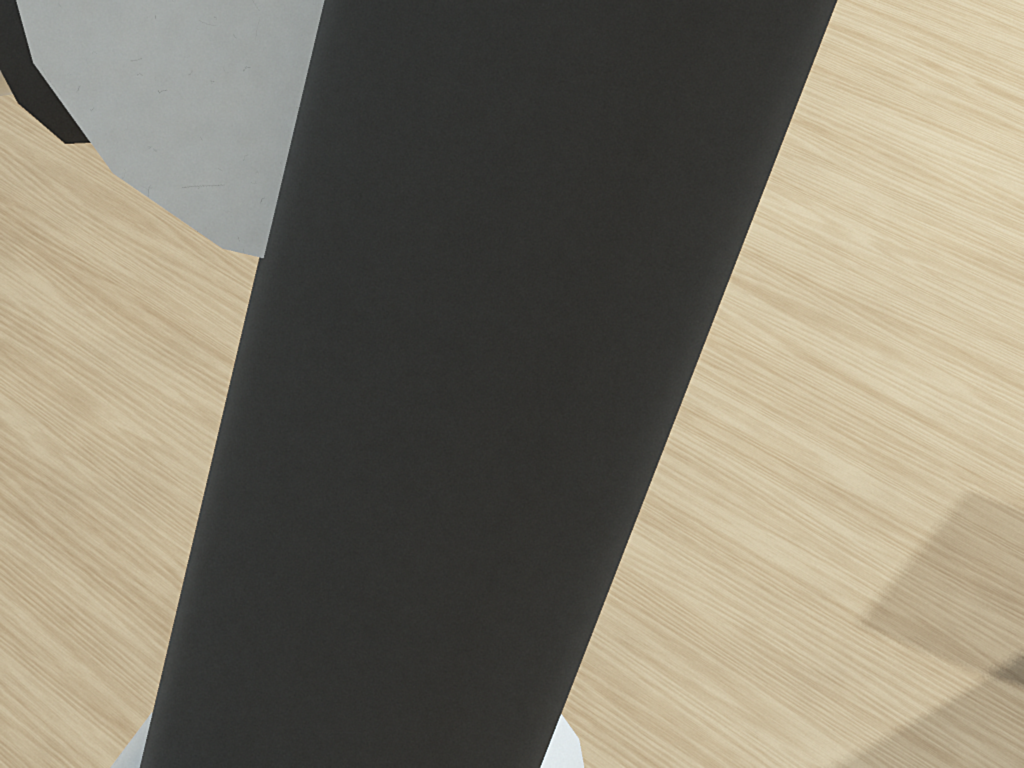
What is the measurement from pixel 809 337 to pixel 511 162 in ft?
2.23

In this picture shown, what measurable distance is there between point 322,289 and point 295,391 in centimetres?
2.1

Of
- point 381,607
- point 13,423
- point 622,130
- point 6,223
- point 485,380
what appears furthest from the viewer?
point 6,223

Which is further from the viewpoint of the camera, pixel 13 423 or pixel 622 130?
pixel 13 423

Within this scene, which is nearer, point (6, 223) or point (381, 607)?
point (381, 607)

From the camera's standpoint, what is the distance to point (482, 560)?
1.238ft

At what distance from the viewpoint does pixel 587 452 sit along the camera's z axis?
370 mm

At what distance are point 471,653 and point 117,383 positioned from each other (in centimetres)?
57.3

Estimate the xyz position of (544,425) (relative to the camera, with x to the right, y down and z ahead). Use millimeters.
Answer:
(5, 7, 361)

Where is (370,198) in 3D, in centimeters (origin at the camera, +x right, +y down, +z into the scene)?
(-2.2, -2.8, 34.6)

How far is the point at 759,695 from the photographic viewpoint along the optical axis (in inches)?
31.20

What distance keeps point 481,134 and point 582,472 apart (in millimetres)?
68

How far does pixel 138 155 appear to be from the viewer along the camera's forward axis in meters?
0.38

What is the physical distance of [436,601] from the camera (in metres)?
0.38

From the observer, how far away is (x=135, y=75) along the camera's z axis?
1.230 feet

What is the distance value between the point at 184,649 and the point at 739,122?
0.16 meters

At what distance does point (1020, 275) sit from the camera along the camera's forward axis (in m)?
1.05

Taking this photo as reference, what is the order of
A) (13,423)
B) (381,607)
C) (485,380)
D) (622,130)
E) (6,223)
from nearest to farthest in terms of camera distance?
(622,130), (485,380), (381,607), (13,423), (6,223)

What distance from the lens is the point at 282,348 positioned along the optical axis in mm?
374

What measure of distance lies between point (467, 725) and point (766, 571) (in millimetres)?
460

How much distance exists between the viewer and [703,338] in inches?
14.72

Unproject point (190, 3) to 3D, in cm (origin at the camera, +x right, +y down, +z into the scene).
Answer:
(-5.2, -6.1, 36.4)

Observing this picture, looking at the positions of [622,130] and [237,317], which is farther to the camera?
[237,317]
